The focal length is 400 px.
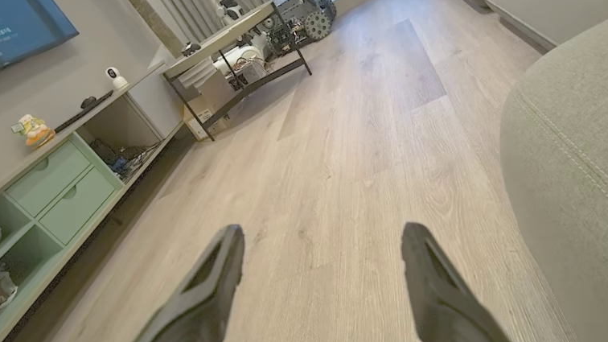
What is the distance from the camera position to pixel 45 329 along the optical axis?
1.549m

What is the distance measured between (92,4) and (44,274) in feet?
6.591

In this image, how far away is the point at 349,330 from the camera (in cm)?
75.1

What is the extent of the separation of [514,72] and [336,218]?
0.685 meters

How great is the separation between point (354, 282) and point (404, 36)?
5.097 ft

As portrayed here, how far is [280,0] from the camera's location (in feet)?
11.824

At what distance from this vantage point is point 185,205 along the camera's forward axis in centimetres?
177.9

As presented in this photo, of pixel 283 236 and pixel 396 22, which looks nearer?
pixel 283 236

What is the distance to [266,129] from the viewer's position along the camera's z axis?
6.630 ft

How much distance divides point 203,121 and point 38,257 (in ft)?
3.615

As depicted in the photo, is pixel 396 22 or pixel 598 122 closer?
pixel 598 122

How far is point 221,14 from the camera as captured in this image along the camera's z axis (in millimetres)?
3306

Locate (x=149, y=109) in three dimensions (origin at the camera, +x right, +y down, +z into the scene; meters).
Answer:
(-0.847, -0.339, 2.250)

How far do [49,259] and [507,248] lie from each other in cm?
160.8

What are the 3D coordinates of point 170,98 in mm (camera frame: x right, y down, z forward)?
(-793, -427, 2420)

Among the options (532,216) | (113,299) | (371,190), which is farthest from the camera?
(113,299)

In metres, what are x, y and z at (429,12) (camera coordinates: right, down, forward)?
(0.676, -0.847, 2.128)

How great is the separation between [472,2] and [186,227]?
1.519 meters

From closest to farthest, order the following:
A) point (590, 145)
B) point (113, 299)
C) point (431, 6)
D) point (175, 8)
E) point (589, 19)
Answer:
point (590, 145) → point (589, 19) → point (113, 299) → point (431, 6) → point (175, 8)

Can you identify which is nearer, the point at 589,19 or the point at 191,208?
the point at 589,19

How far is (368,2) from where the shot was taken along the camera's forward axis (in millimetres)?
3292

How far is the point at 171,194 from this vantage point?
2.021 m

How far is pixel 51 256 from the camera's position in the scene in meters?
1.576
